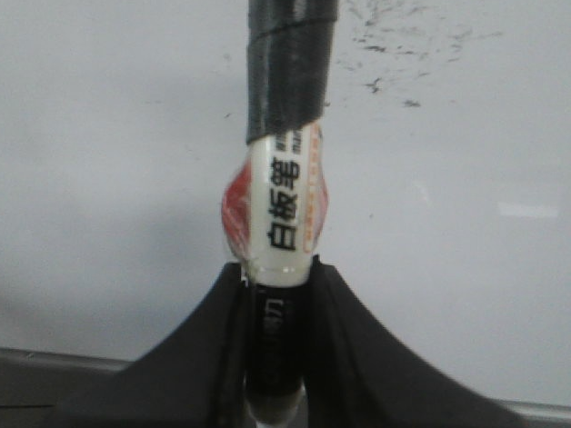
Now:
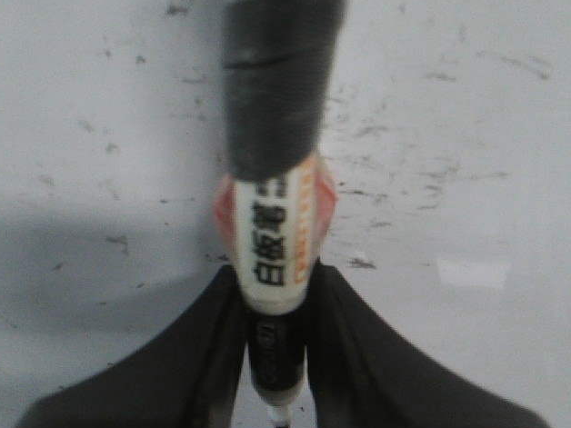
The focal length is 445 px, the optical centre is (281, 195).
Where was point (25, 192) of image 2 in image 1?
[211, 66]
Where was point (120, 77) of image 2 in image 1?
out of view
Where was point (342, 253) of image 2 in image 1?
[398, 97]
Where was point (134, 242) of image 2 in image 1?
hidden
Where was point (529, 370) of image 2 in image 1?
[528, 181]
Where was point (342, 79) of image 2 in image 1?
out of view
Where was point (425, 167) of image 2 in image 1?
[449, 34]
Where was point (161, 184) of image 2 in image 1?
hidden
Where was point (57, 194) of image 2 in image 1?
[229, 66]
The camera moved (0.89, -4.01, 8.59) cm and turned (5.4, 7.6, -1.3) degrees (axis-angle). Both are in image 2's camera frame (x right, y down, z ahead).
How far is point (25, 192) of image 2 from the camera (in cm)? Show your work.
Same point in image 1: (211, 66)
Lens distortion: small
Without the rotation = (211, 66) rotated by (-5.4, -7.6, 1.3) degrees = (154, 105)
Parallax in x = 154 - 25 = 129 px
Pixels from centre = 154 - 281 = -127 px
Depth = (focal length * move right - pixels from centre * move ahead) / parallax = (445 * 0.89 - (-127) * 8.59) / 129 = (396.05 - (-1090.93)) / 129 = 1486.98 / 129 = 11.5 cm
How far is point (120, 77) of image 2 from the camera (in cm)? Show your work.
Same point in image 1: out of view, so can't triangulate
Estimated depth ~ 10.2 cm
